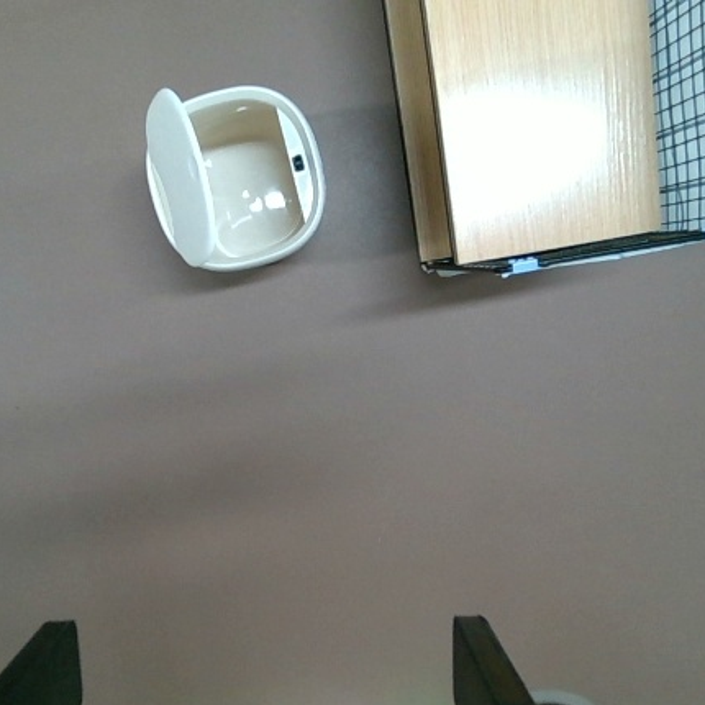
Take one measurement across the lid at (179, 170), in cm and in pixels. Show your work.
Actual size ≈ 11.9 cm
Endpoints: (158, 92), (204, 261)
Size in the image = √((204 − 158)² + (261 − 92)²) = 175 px
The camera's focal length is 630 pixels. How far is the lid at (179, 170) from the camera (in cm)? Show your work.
Depth = focal length × actual size ÷ size in the image = 630 × 11.9 ÷ 175 = 42.8 cm
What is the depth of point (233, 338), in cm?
64.7
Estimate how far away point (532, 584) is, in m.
0.701
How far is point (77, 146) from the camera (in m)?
0.611
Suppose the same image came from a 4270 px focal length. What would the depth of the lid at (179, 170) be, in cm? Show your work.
Depth = focal length × actual size ÷ size in the image = 4270 × 11.9 ÷ 175 = 290.4 cm
